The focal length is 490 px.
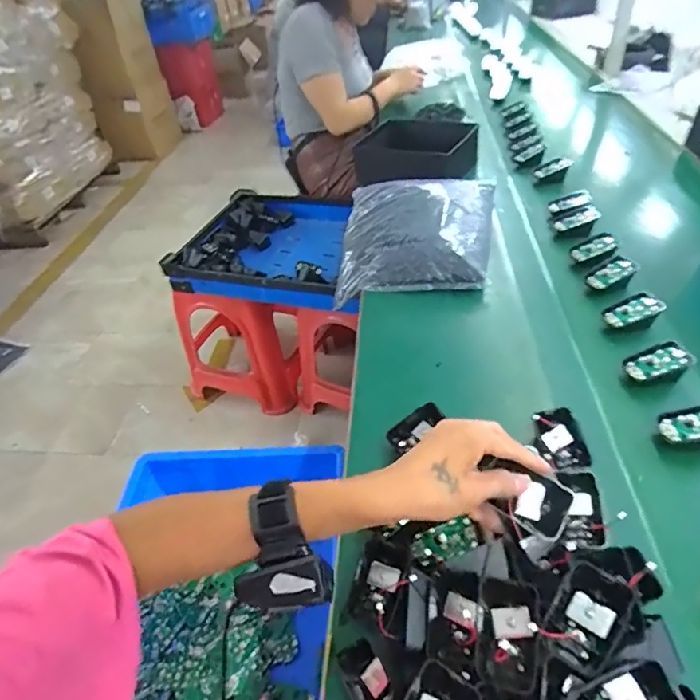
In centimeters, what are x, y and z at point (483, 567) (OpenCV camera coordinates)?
(11.4, 18.6, 41.5)

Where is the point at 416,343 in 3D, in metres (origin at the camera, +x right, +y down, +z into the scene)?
(0.100, -0.010, 0.730)

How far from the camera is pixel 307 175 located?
1.599 m

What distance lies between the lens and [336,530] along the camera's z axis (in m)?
0.372

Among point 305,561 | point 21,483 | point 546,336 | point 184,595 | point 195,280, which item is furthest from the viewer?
point 21,483

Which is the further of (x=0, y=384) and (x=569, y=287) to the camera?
(x=0, y=384)

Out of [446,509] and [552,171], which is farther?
[552,171]

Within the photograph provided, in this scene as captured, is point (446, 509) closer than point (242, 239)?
Yes

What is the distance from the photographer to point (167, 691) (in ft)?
2.338

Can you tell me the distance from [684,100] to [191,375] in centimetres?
164.3

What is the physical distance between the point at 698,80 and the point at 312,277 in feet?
3.715

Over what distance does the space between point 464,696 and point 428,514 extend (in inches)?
4.74

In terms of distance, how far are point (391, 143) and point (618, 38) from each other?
3.240ft

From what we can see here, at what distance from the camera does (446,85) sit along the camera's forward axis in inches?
68.39

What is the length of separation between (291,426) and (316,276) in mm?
548

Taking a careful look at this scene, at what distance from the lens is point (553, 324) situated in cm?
72.2

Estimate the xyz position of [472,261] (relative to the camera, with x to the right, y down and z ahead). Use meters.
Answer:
(0.200, -0.144, 0.797)

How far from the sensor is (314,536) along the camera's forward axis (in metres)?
0.374

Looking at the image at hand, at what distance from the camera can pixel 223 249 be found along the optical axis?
4.528ft

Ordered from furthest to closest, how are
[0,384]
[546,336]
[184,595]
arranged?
[0,384] > [184,595] > [546,336]

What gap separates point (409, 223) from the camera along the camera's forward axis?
2.758 ft

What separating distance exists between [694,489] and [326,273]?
3.185 feet

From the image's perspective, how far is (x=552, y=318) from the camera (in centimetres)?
73.1
